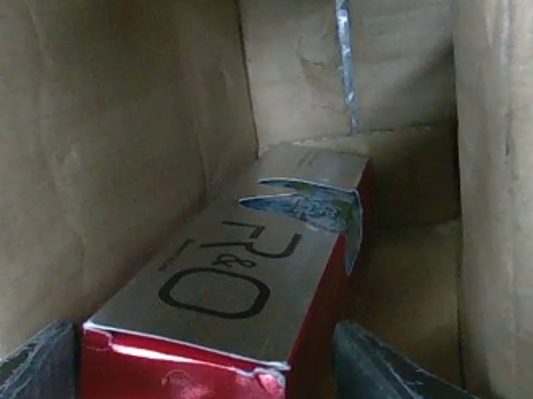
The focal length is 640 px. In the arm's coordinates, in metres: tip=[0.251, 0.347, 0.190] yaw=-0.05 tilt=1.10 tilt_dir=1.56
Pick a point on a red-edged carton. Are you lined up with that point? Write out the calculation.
Red-edged carton: pixel (204, 357)
Spot straight below the gripper: (208, 341)
Error right in the image ≈ 0.000 m
Error up in the image ≈ -0.005 m
Image right, in the arm's axes = (cos(yaw), sin(yaw)) = (cos(-0.05), sin(-0.05)) = (0.999, -0.050)
Image up, in the arm's axes = (-sin(yaw), cos(yaw)) = (0.050, 0.999)
Move = error right · image right + error up · image up = 0.000 · (0.999, -0.050) + (-0.005) · (0.050, 0.999) = (0.000, -0.005) m
New position = tip + move = (0.251, 0.347) + (0.000, -0.005) = (0.251, 0.342) m
Length of the move = √(0.000² + (-0.005)²) = 0.005 m
Lined up (within 0.02 m)? 0.005 < 0.02, so yes
